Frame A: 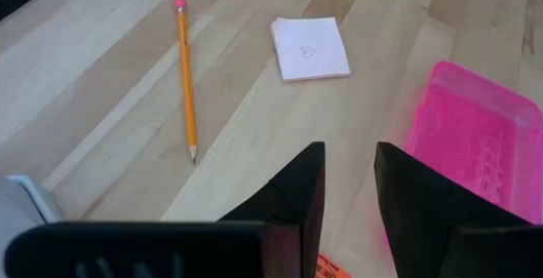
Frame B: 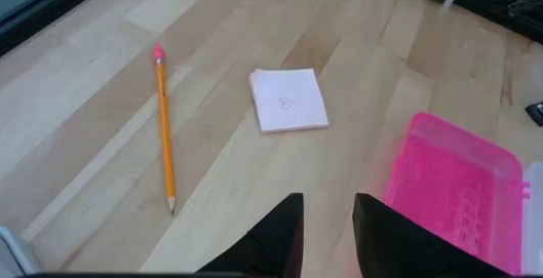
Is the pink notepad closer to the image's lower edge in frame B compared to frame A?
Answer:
yes
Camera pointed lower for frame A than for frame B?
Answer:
yes
